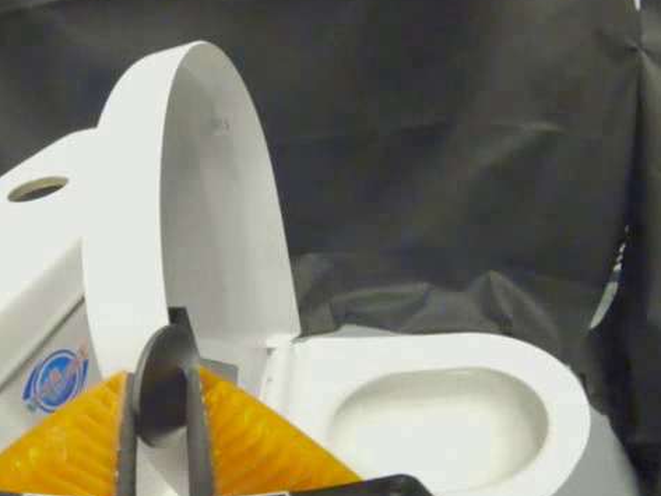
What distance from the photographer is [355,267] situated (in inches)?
47.27

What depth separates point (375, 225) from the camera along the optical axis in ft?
3.680

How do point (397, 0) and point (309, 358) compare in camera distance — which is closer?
point (309, 358)

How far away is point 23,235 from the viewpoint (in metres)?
0.217

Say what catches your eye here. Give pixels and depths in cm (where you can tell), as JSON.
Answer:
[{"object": "white toilet lid", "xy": [192, 206]}, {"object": "round sticker", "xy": [56, 382], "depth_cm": 20.3}]

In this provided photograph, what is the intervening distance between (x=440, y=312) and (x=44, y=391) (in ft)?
3.878

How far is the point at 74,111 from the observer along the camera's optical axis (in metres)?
0.766

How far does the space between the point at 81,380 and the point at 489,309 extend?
116.8cm

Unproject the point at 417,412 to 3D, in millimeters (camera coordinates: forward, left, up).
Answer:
(564, -134, -250)

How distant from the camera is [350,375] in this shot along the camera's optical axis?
501 millimetres

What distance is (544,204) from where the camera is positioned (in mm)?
1075

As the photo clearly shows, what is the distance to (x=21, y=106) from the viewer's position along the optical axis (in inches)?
28.41

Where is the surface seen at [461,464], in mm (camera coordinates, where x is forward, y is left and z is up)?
(518, -208, -327)

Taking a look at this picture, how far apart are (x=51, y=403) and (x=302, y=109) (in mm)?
819

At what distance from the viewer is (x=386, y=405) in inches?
21.42

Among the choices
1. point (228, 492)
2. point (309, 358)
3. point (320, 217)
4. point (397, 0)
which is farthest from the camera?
point (320, 217)

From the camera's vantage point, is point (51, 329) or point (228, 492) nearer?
point (228, 492)

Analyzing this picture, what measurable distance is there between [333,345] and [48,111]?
76.0cm
